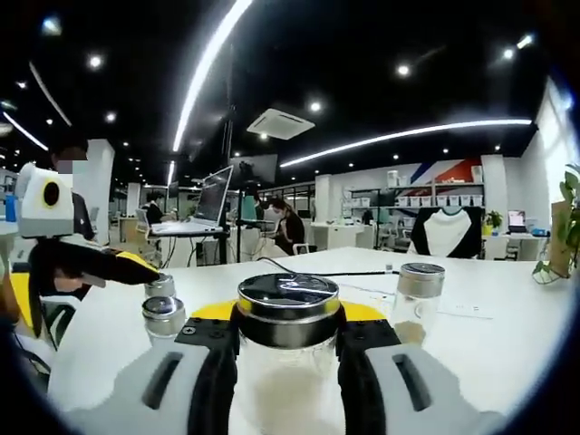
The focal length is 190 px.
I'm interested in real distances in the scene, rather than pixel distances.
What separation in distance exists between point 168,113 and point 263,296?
3.93 meters

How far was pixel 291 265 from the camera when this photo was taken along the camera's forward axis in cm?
67.2

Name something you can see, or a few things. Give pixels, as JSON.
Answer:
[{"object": "glass seasoning bottle", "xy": [288, 362]}, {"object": "white table", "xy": [489, 353]}]

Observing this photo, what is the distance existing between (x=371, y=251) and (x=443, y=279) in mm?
864

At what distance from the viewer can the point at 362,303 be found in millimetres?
340

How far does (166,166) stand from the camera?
487.8cm

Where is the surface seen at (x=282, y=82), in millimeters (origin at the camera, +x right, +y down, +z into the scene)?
(-76, -1921, 2245)

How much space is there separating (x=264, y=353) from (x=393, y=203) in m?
3.81

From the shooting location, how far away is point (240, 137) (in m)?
3.96

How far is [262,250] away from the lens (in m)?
2.03

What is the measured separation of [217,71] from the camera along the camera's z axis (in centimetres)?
186.9

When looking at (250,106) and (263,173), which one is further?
(250,106)

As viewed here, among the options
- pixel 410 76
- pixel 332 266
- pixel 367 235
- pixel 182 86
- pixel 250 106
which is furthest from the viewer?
pixel 367 235

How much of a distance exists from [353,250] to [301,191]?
513.8 cm

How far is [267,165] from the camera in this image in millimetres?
2013

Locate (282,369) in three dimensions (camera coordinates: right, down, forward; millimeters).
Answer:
(-3, 80, 77)

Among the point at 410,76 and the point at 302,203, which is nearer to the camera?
the point at 410,76

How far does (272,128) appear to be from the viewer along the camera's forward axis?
3219 millimetres
